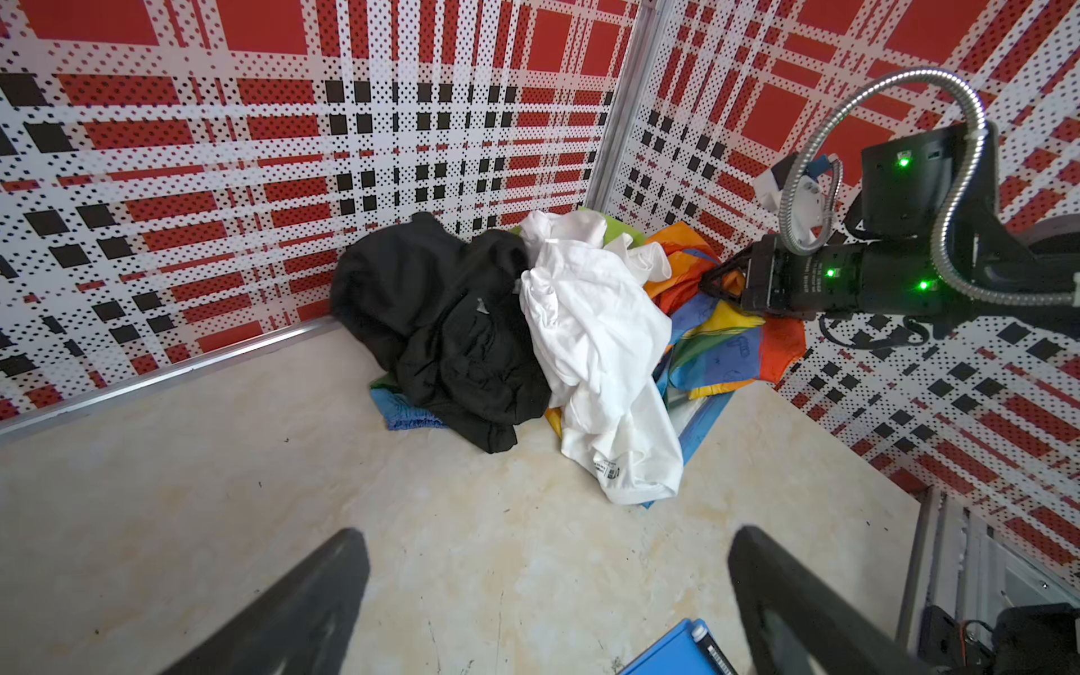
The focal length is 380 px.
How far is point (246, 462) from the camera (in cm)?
39.4
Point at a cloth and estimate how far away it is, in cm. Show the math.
Pixel: (422, 289)
Opposite edges: (395, 377), (527, 263)
Apparent size = sqrt((527 - 395)**2 + (377 - 263)**2) = 174 px
Physical size ~ 19.0 cm
Distance from the camera = focal length * physical size / apparent size = 380 * 19.0 / 174 = 41.5 cm
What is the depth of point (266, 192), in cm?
43.8
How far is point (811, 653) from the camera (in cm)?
6.5
